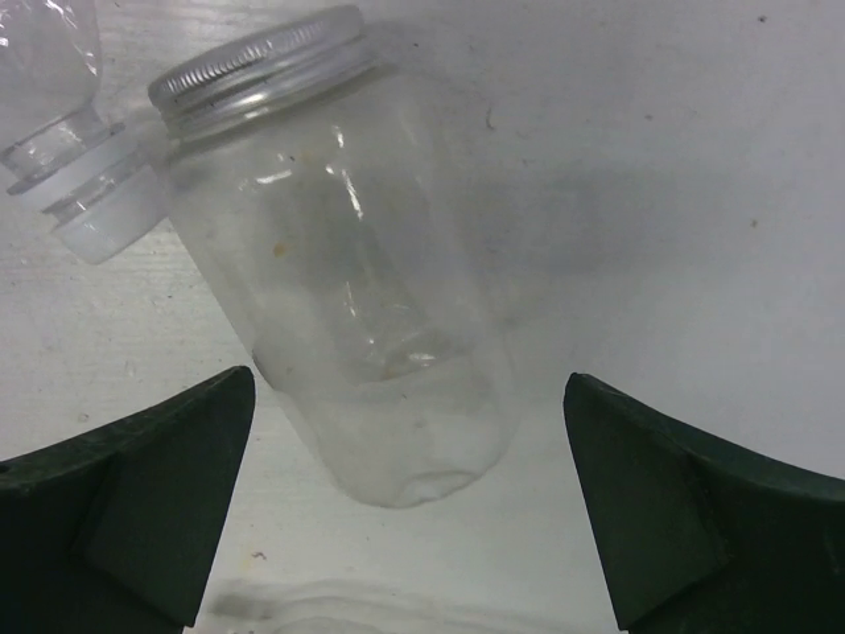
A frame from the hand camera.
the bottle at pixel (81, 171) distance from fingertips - 0.097m
